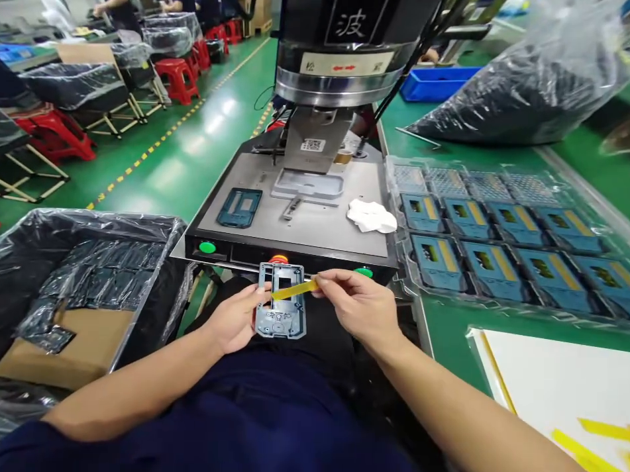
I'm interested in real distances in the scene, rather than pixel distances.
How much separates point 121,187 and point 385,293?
83.67 inches

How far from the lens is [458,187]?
0.654m

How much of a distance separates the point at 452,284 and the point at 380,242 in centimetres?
13.5

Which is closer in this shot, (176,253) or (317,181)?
(176,253)

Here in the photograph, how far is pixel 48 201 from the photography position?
40.99 inches

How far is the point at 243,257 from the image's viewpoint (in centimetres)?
41.6

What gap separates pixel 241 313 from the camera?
0.851ft

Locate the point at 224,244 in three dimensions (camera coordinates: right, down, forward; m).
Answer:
(-0.181, 0.024, 0.394)

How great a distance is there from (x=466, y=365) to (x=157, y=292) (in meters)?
0.575

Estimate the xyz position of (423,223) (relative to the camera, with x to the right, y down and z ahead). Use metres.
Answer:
(0.207, -0.033, 0.529)

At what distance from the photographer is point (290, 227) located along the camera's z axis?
16.97 inches

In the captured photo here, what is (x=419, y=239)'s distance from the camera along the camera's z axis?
0.495 m

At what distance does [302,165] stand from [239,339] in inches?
15.52

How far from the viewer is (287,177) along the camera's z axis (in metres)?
0.507

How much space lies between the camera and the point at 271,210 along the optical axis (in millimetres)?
449

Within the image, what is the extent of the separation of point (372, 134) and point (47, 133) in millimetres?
2687

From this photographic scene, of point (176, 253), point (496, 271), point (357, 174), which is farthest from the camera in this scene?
point (357, 174)

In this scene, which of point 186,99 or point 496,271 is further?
point 186,99

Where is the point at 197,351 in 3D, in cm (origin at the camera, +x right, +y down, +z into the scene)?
(-13.7, 18.8, 22.1)

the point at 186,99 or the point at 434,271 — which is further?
the point at 186,99

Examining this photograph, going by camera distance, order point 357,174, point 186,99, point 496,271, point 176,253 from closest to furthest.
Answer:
1. point 176,253
2. point 496,271
3. point 357,174
4. point 186,99

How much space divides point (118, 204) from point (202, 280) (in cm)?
139.9

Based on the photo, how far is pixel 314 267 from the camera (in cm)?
40.9
